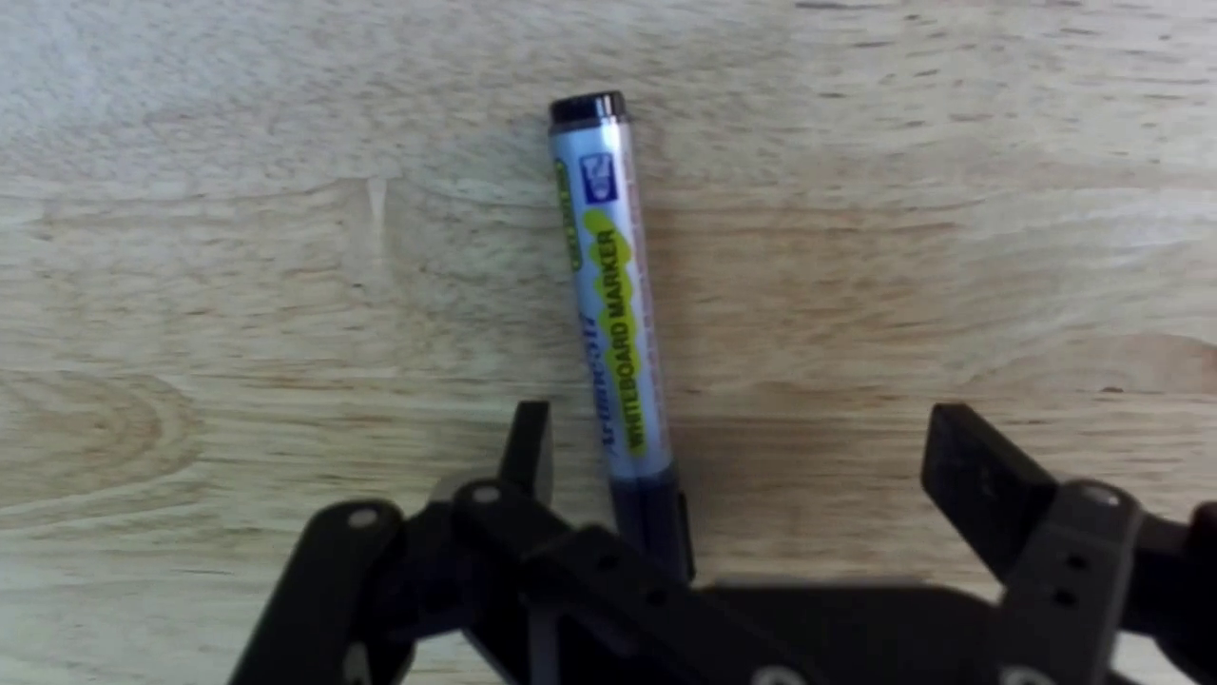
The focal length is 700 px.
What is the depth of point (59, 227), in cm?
17.5
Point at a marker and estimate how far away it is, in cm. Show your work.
Position in the image: (589, 131)
Edge pixels: (584, 344), (653, 334)
Apparent size = sqrt((653 - 584)^2 + (344 - 334)^2) = 70 px
Real size: about 1.6 cm
Distance = focal length * real size / apparent size = 700 * 1.6 / 70 = 16.0 cm
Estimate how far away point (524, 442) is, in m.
0.14
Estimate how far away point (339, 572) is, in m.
0.10
